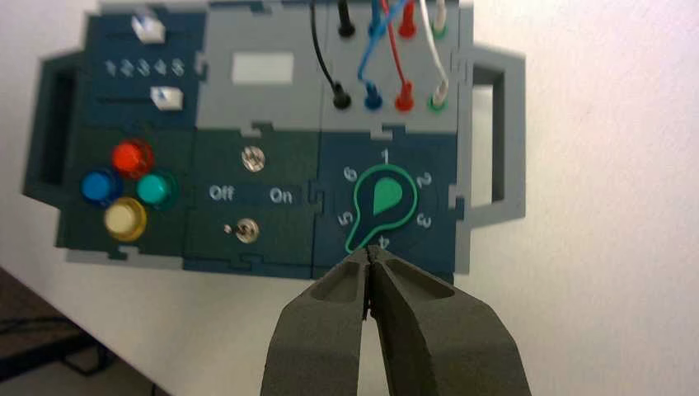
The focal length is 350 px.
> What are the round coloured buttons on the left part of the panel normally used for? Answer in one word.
Pressing
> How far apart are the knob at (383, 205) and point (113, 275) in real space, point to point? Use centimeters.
29.9 cm.
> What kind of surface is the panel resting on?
It is resting on a plain white surface.
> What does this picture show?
A dark two-fingered gripper reaches toward a modular panel with coloured buttons, sliders, toggle switches, a green numbered dial and coloured plug-in cables.
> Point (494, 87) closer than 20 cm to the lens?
Nope.
